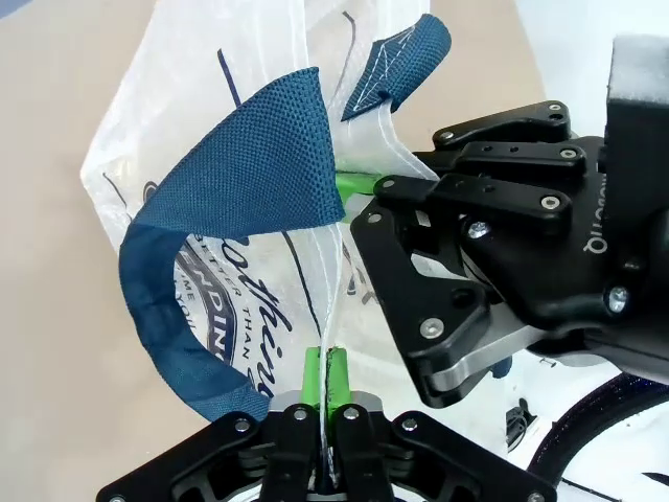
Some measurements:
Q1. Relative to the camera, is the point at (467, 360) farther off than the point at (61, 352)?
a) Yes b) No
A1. b) No

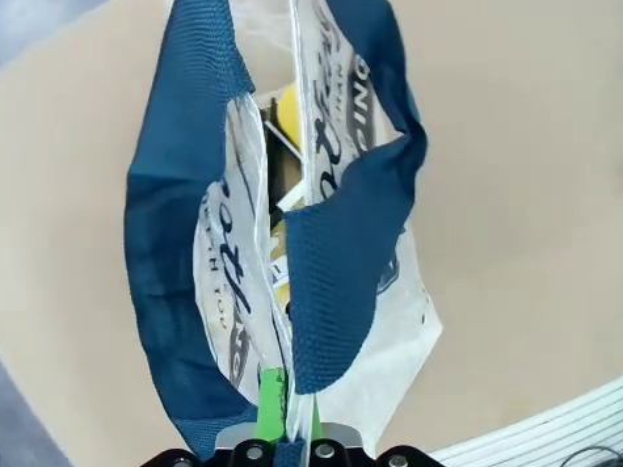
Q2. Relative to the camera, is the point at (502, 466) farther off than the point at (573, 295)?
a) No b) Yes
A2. b) Yes

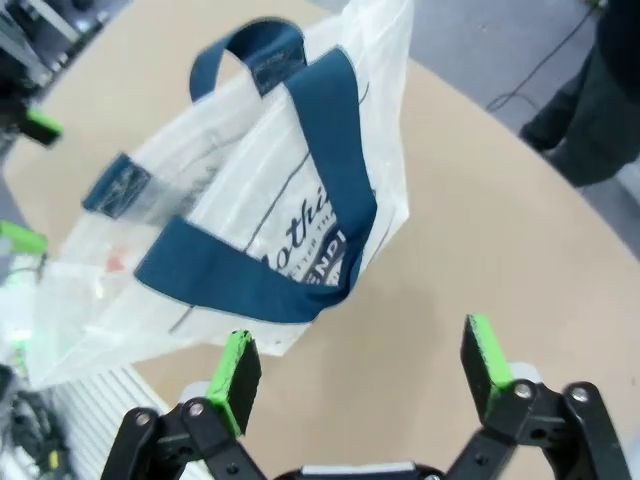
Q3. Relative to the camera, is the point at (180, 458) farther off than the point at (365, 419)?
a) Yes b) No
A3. b) No

